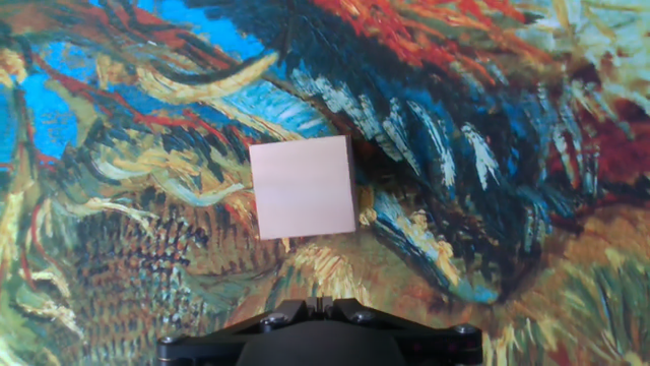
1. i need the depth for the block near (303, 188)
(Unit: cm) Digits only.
27.5
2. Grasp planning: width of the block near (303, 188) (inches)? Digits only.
2.4
